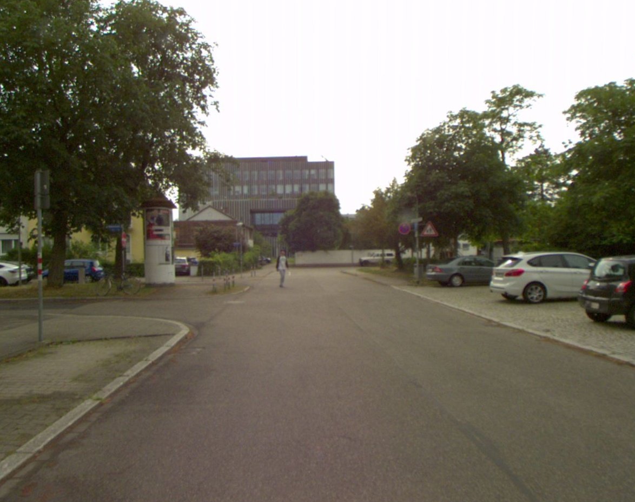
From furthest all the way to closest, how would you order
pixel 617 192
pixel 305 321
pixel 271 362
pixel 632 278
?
pixel 617 192 > pixel 305 321 > pixel 632 278 > pixel 271 362

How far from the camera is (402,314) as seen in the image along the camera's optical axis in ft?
45.6

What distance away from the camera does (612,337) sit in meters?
9.84

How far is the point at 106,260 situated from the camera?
36.2 meters

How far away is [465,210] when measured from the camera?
23.5 metres

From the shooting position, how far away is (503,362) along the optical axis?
7.83 metres

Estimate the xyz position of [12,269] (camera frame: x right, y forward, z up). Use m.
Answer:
(-17.07, 26.36, -1.05)

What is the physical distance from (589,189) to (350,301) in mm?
9337

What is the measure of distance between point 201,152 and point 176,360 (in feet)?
73.0

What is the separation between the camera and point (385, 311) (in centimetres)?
1446

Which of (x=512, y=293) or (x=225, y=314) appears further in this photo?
(x=512, y=293)

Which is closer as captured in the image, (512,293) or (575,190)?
(512,293)

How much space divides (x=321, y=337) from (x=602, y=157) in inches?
562

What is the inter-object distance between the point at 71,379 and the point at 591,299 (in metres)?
10.3

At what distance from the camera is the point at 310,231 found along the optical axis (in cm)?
6702

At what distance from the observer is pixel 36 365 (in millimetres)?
7350

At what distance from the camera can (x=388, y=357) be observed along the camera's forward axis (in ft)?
25.9

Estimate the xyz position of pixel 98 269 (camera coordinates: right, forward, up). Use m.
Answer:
(-14.70, 32.01, -1.24)

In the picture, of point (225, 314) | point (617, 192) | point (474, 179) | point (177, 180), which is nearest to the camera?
point (225, 314)

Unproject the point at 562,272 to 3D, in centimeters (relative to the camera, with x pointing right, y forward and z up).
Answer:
(730, 1527, -68)

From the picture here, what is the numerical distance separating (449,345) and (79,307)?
12.3m

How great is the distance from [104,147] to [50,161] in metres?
2.29
